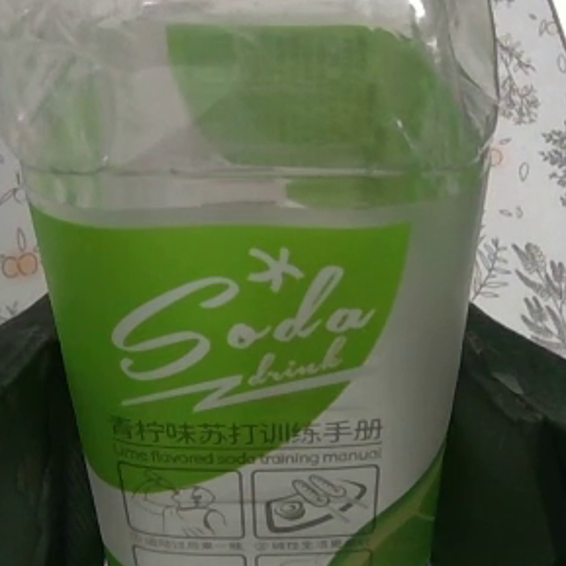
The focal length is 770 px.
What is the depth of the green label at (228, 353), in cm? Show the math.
Real size ≈ 3.5 cm
Endpoints: (64, 348), (367, 359)
Apparent size = √((367 - 64)² + (359 - 348)²) = 303 px
Depth = focal length × real size / apparent size = 770 × 3.5 / 303 = 8.9 cm
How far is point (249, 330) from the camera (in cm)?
8.1
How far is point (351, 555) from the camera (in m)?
0.099
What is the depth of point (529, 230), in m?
0.326
